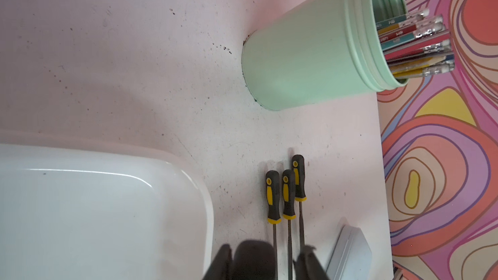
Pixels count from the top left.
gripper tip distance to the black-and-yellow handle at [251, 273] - 24 millimeters
